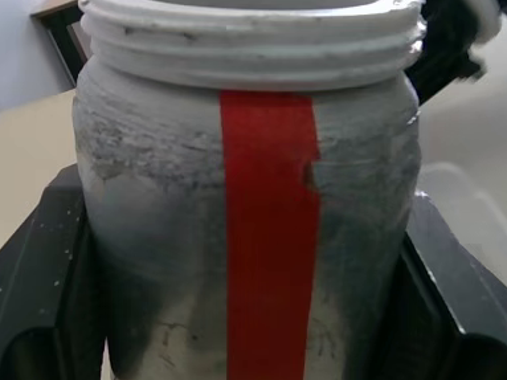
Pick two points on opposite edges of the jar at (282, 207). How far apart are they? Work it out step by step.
Real span ~ 4.1 cm
Endpoints: (88, 207), (409, 207)
Span in pixels = 409 - 88 = 321 px
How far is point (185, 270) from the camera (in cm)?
6.1
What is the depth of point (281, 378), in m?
0.07
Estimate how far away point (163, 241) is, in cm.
6.1
